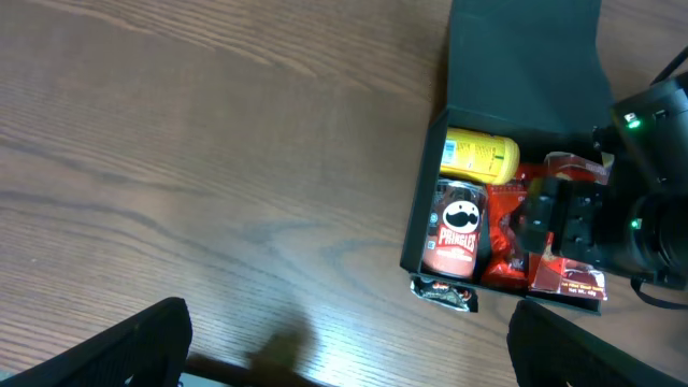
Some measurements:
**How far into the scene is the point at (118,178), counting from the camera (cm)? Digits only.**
44.0

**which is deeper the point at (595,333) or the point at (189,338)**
point at (595,333)

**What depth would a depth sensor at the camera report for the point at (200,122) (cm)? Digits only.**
44.9

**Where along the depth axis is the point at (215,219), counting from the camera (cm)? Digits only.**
43.7

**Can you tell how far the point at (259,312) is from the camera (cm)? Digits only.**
42.7

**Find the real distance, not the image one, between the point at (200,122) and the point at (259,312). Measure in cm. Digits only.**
25.3

